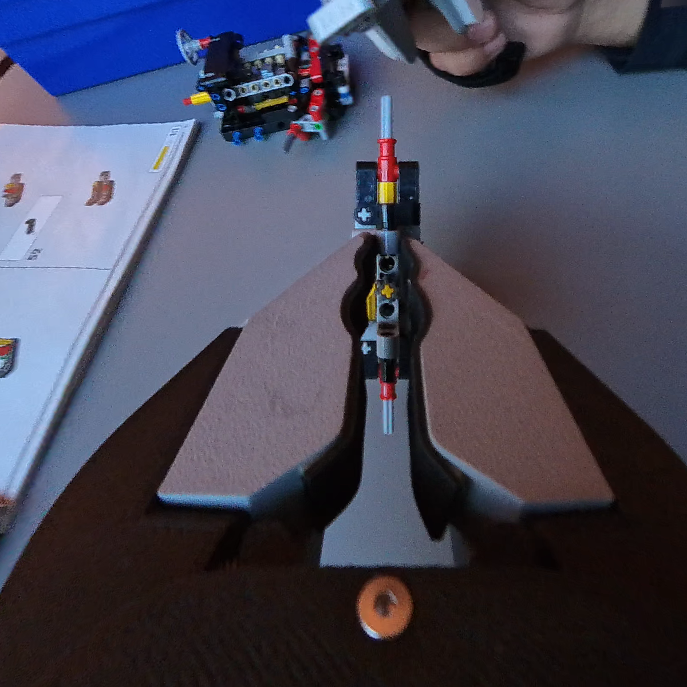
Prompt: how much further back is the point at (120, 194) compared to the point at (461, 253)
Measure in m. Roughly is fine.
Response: Estimated 0.08 meters.

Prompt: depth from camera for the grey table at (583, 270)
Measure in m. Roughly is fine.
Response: Roughly 0.22 meters from the viewpoint.

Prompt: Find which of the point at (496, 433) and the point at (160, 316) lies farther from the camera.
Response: The point at (160, 316) is the more distant one.

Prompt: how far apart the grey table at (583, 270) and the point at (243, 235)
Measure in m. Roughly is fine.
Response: About 0.20 meters, straight-line.

